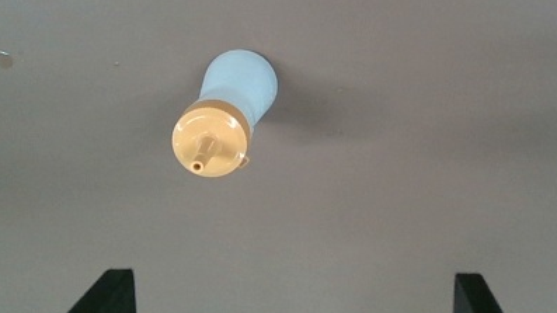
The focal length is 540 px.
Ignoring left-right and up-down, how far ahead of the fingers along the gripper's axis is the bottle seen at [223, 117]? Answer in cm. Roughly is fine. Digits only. 21
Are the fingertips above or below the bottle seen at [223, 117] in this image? below
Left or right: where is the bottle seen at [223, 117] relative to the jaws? left
